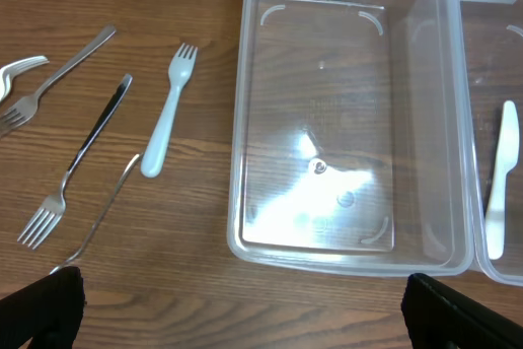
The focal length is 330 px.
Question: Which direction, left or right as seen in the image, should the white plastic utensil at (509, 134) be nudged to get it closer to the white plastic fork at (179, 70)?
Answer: left

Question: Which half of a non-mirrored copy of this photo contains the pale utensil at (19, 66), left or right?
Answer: left

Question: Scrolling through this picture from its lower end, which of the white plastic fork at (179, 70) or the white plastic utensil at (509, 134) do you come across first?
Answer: the white plastic utensil

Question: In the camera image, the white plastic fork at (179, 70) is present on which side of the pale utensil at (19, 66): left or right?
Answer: right

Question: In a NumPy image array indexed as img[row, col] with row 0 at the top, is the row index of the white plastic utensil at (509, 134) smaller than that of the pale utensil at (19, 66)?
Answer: no

